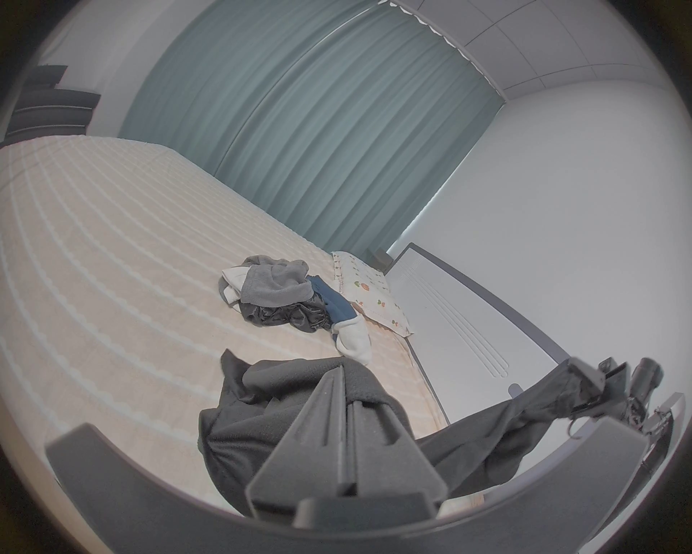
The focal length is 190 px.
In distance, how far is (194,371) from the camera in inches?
9.10

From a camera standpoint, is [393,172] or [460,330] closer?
[460,330]

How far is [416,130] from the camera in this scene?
1.319 meters

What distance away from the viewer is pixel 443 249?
1079mm

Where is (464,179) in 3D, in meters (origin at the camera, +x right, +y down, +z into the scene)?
(0.966, -0.788, 1.253)

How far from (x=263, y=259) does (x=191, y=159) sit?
5.593 ft

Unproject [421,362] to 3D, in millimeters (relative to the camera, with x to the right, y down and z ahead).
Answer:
(334, 378, 750)

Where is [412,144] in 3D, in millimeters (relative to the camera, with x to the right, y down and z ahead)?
(582, -1152, 1375)

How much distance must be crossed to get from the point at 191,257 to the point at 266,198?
1244 millimetres

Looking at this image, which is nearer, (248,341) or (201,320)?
(201,320)

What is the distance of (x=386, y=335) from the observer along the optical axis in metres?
0.851

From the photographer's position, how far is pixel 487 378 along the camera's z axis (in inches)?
18.75

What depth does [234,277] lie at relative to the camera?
401 mm

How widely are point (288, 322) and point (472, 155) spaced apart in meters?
1.989

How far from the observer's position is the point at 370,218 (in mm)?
1636

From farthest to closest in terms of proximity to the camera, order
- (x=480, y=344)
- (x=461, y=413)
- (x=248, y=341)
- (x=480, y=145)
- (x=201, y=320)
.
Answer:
(x=480, y=145) > (x=480, y=344) > (x=461, y=413) > (x=248, y=341) > (x=201, y=320)

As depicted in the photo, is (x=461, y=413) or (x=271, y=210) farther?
(x=271, y=210)

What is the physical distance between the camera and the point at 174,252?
37.8cm

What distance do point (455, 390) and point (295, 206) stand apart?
5.321 feet

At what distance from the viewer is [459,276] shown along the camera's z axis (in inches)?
32.70

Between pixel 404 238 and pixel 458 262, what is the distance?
0.745 metres

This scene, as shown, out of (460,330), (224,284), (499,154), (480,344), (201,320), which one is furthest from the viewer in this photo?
(499,154)

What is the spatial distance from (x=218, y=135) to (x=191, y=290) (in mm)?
1682
